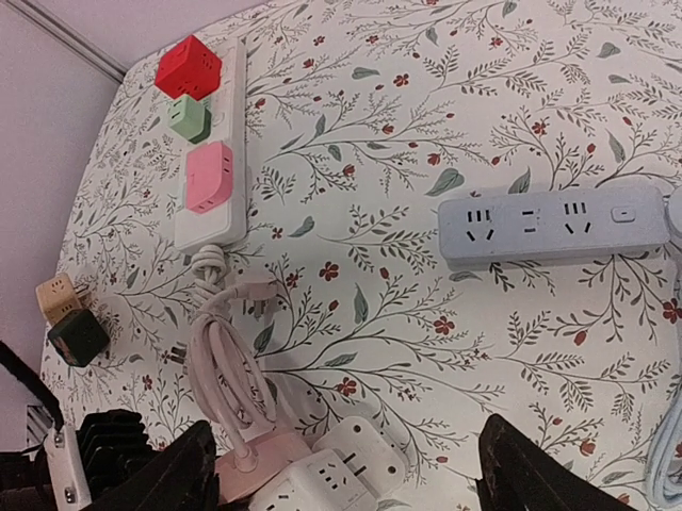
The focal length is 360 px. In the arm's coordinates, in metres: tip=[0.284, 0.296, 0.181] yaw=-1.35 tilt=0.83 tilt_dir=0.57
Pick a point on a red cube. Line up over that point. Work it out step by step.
Red cube: at (190, 68)
Spot straight below the gripper: (430, 398)
Error right in the picture ~ -0.217 m
Error up in the picture ~ 0.344 m
Picture right, in the arm's axes = (cos(yaw), sin(yaw)) = (cos(-1.35), sin(-1.35)) = (0.219, -0.976)
Picture up, in the arm's axes = (-sin(yaw), cos(yaw)) = (0.976, 0.219)
Move = error right * picture right + error up * picture up = -0.217 * (0.219, -0.976) + 0.344 * (0.976, 0.219) = (0.288, 0.287) m
Goal = tip + move = (0.284, 0.296) + (0.288, 0.287) = (0.572, 0.583) m
Distance to move = sqrt(0.288**2 + 0.287**2) = 0.407 m
Lined up to begin with (within 0.02 m)? 0.407 >= 0.02, so no
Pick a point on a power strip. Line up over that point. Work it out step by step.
Power strip: at (588, 223)
Spot straight below the gripper: (430, 398)
Error right in the picture ~ 0.125 m
Error up in the picture ~ 0.103 m
Picture right, in the arm's axes = (cos(yaw), sin(yaw)) = (cos(-1.35), sin(-1.35)) = (0.219, -0.976)
Picture up, in the arm's axes = (-sin(yaw), cos(yaw)) = (0.976, 0.219)
Move = error right * picture right + error up * picture up = 0.125 * (0.219, -0.976) + 0.103 * (0.976, 0.219) = (0.128, -0.099) m
Goal = tip + move = (0.284, 0.296) + (0.128, -0.099) = (0.412, 0.197) m
Distance to move = sqrt(0.128**2 + (-0.099)**2) = 0.162 m
Lined up to begin with (within 0.02 m)? 0.162 >= 0.02, so no
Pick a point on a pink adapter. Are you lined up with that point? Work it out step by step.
Pink adapter: at (209, 162)
Spot straight below the gripper: (430, 398)
Error right in the picture ~ -0.181 m
Error up in the picture ~ 0.215 m
Picture right, in the arm's axes = (cos(yaw), sin(yaw)) = (cos(-1.35), sin(-1.35)) = (0.219, -0.976)
Picture up, in the arm's axes = (-sin(yaw), cos(yaw)) = (0.976, 0.219)
Move = error right * picture right + error up * picture up = -0.181 * (0.219, -0.976) + 0.215 * (0.976, 0.219) = (0.170, 0.224) m
Goal = tip + move = (0.284, 0.296) + (0.170, 0.224) = (0.454, 0.520) m
Distance to move = sqrt(0.170**2 + 0.224**2) = 0.281 m
Lined up (within 0.02 m)? 0.281 >= 0.02, so no
